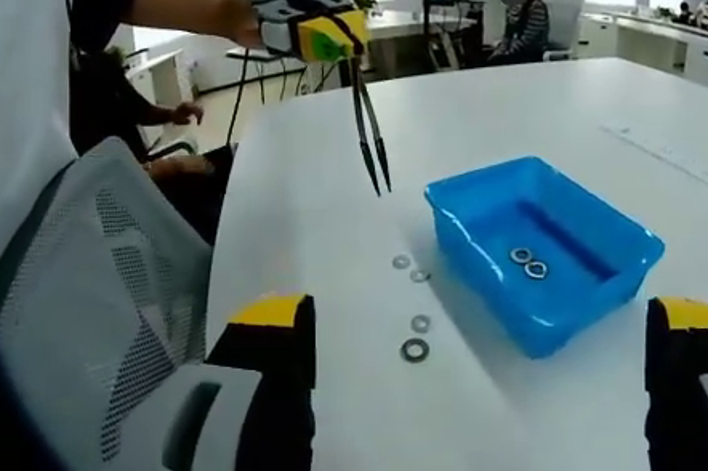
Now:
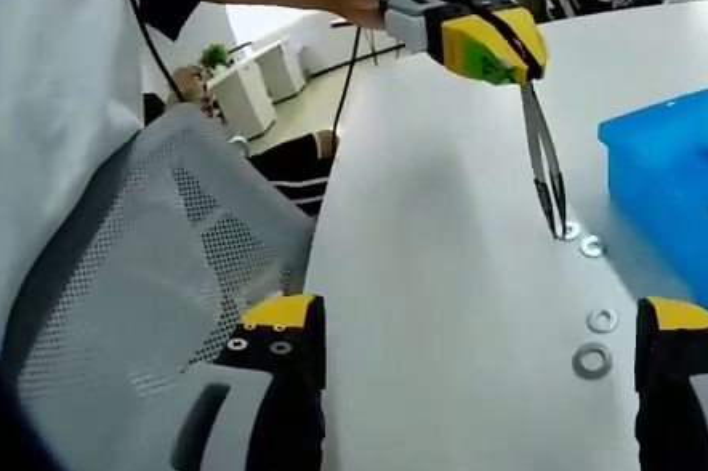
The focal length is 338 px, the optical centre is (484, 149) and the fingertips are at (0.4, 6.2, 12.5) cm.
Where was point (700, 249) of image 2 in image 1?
[497, 282]
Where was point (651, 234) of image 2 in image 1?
[461, 269]
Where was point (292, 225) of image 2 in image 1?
[193, 248]
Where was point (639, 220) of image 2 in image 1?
[453, 259]
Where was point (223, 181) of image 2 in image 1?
[141, 206]
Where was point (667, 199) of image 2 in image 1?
[472, 246]
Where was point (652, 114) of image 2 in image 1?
[474, 177]
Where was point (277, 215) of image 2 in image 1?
[182, 239]
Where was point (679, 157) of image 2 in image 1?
[497, 211]
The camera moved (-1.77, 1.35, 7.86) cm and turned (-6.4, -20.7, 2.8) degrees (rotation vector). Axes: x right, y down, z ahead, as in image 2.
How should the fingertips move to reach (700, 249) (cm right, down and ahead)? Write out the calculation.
Match in image 1: (497, 282)
Lens distortion: too large to triangulate
Depth ≈ 13.1 cm
Right of the camera ≈ 10.2 cm
Down from the camera ≈ 4.7 cm
Offset = (right, down, depth) - fingertips = (10.2, 4.7, 13.1) - (0.4, 6.2, 12.5) = (9.8, -1.5, 0.6) cm
If I closed now, would that point be between the fingertips? no
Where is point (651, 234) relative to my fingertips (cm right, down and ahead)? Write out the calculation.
Match in image 1: (461, 269)
Lens distortion: too large to triangulate
Depth ≈ 17.8 cm
Right of the camera ≈ 9.8 cm
Down from the camera ≈ 5.0 cm
Offset = (right, down, depth) - fingertips = (9.8, 5.0, 17.8) - (0.4, 6.2, 12.5) = (9.4, -1.2, 5.3) cm
If I closed now, would that point be between the fingertips? no
